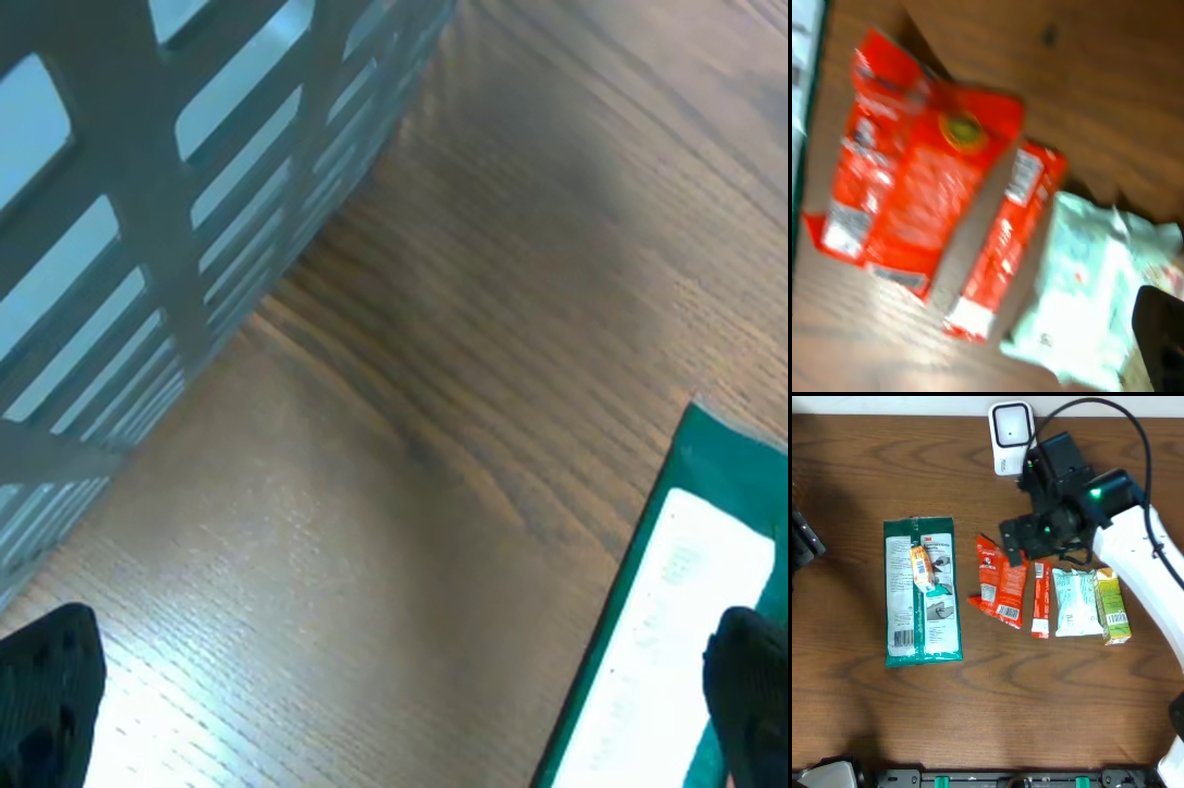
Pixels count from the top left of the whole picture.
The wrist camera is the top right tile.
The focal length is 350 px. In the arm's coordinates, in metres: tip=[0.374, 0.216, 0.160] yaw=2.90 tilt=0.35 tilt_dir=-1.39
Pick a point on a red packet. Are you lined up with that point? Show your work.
Red packet: at (918, 185)
Where the gripper would land: (982, 216)
Offset right in the image ≈ -0.038 m
Offset up in the image ≈ 0.026 m
Image right, in the arm's axes = (cos(yaw), sin(yaw)) = (cos(2.90), sin(2.90)) = (-0.971, 0.239)
Image up, in the arm's axes = (-sin(yaw), cos(yaw)) = (-0.239, -0.971)
Move = offset right * image right + offset up * image up = -0.038 * (-0.971, 0.239) + 0.026 * (-0.239, -0.971) = (0.031, -0.034) m
Target = tip + move = (0.374, 0.216) + (0.031, -0.034) = (0.405, 0.182) m
Length of the move = sqrt(0.031^2 + (-0.034)^2) = 0.046 m
Lined up (within 0.02 m)? 0.046 >= 0.02, so no
